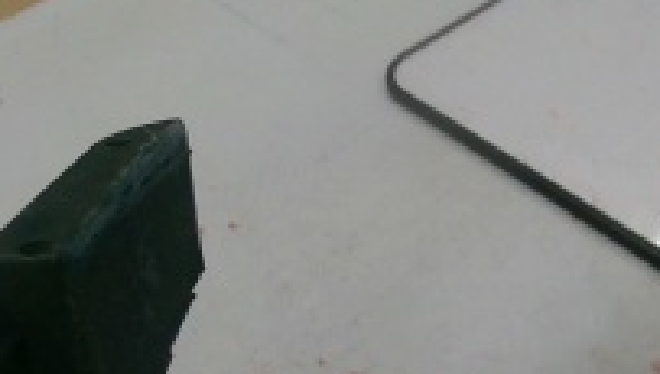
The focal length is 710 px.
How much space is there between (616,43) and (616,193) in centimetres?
7.9

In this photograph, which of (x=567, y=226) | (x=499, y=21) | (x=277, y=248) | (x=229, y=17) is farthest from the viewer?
(x=229, y=17)

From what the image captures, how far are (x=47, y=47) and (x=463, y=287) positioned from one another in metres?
0.261

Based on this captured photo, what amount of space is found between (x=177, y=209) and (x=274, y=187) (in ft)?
0.462

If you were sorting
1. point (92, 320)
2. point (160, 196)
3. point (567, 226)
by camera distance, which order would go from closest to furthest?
point (92, 320)
point (160, 196)
point (567, 226)

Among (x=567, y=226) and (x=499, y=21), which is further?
(x=499, y=21)

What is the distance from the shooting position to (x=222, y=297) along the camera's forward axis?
214 millimetres

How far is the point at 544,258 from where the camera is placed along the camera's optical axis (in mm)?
195

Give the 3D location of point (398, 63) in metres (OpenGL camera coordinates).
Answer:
(0.027, 0.048, -0.277)

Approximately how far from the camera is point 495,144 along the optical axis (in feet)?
0.752

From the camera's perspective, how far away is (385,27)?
30.3 cm

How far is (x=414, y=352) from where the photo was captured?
7.22 inches

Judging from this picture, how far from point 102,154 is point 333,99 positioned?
0.180 metres

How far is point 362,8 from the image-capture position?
0.320 metres

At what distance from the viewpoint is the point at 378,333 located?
0.191m

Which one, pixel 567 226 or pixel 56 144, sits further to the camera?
pixel 56 144

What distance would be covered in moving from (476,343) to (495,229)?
4.0cm

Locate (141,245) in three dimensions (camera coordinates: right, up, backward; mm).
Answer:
(-23, -7, -91)

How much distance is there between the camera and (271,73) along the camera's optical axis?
0.298m

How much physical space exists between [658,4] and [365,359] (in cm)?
18.4

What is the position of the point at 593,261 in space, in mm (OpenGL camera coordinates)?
(73, -21, -189)

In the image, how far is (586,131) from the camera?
22.3 cm

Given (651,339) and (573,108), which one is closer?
(651,339)
